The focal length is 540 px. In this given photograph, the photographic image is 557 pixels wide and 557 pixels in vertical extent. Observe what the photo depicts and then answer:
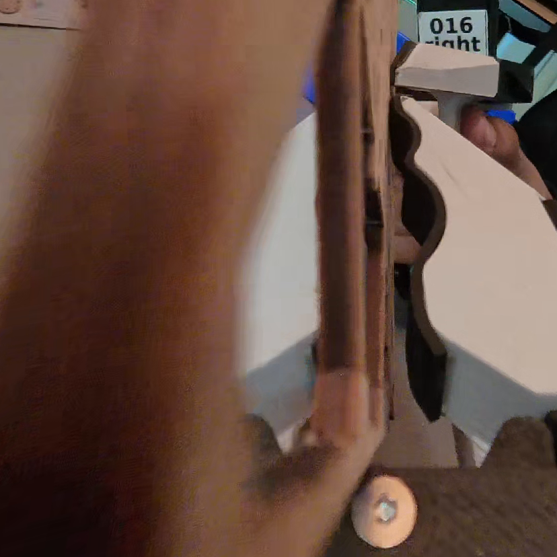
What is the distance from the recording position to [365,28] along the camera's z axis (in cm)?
6.6

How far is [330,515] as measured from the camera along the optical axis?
57 millimetres

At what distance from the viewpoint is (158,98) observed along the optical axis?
3.7 centimetres

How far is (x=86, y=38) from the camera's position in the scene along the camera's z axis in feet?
0.119

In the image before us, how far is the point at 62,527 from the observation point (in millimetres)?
51

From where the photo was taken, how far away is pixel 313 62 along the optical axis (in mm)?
54

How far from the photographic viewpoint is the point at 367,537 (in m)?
0.056

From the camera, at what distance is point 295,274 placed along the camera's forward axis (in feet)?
0.273
